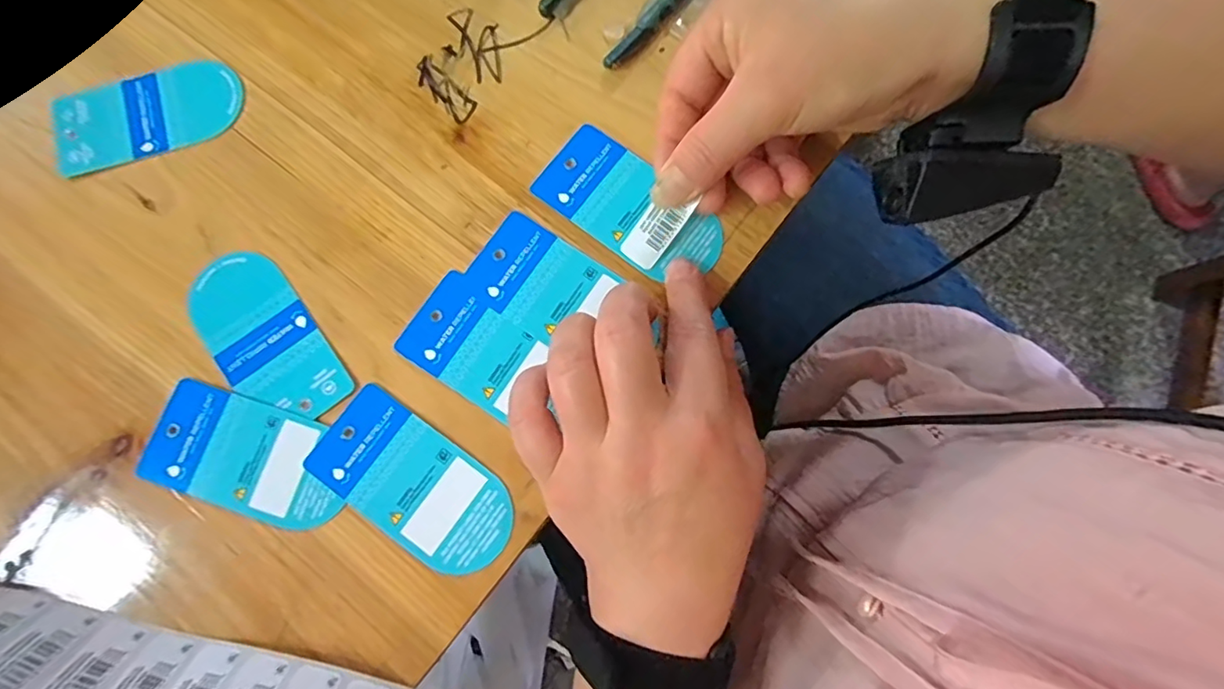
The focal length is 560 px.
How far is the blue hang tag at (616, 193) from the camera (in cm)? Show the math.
Opposite edges: (556, 153), (713, 267)
Actual size ≈ 9.3 cm
Size in pixels = √((713 - 556)² + (267 - 153)²) = 194 px
Distance from the camera = focal length × actual size / size in pixels = 560 × 9.3 / 194 = 26.8 cm
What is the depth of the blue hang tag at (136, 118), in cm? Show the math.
Opposite edges: (53, 141), (244, 88)
Actual size ≈ 10.1 cm
Size in pixels = √((244 - 53)² + (141 - 88)²) = 198 px
Distance from the camera = focal length × actual size / size in pixels = 560 × 10.1 / 198 = 28.6 cm
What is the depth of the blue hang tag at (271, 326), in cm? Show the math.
Opposite edges: (213, 261), (316, 418)
Actual size ≈ 8.7 cm
Size in pixels = √((316 - 213)² + (418 - 261)²) = 188 px
Distance from the camera = focal length × actual size / size in pixels = 560 × 8.7 / 188 = 25.9 cm
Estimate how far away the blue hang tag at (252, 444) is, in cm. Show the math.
Opposite edges: (150, 435), (344, 503)
Actual size ≈ 9.1 cm
Size in pixels = √((344 - 150)² + (503 - 435)²) = 206 px
Distance from the camera = focal length × actual size / size in pixels = 560 × 9.1 / 206 = 24.7 cm
